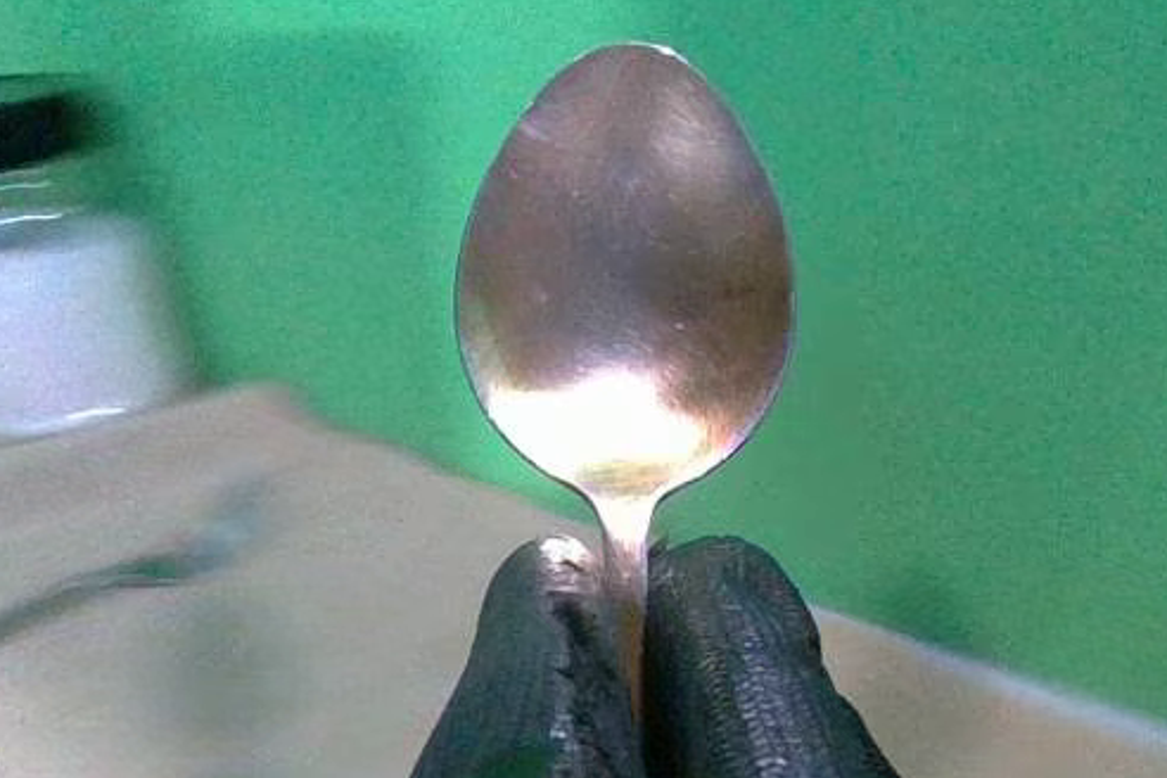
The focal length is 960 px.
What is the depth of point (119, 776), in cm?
28.2
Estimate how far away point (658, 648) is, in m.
0.081
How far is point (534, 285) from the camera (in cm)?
11.2
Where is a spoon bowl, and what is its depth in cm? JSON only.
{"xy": [620, 273], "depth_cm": 11.0}
